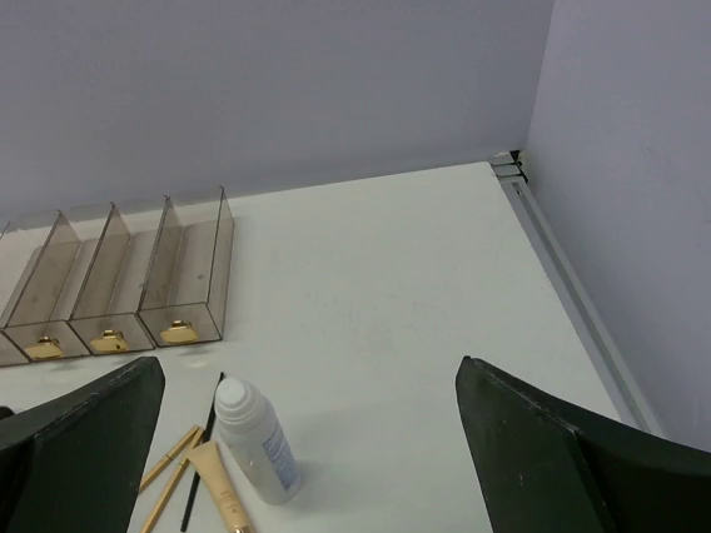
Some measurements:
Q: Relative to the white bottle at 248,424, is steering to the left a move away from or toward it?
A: toward
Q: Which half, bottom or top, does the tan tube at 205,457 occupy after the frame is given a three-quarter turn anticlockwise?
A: top
